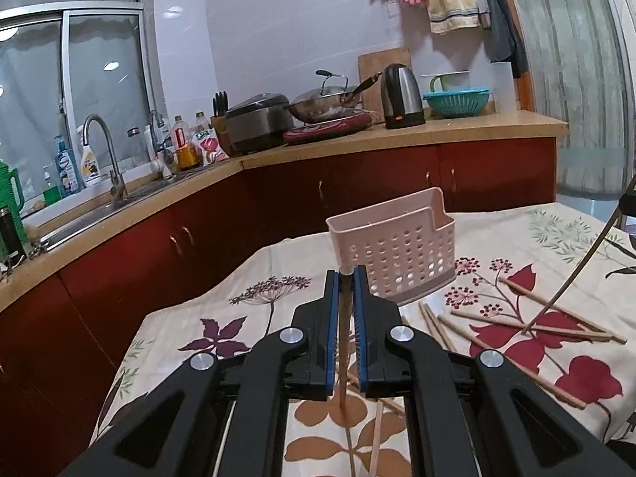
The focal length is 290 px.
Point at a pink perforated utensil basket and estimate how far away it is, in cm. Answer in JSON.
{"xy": [404, 238], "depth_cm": 38.6}
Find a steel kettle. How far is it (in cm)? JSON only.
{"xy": [401, 98], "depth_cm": 92.6}
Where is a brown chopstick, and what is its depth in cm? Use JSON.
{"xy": [572, 334], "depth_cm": 25.9}
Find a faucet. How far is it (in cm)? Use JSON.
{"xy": [119, 189], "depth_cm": 91.3}
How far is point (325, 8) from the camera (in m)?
1.245
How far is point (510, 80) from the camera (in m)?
0.920
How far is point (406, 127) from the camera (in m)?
0.945
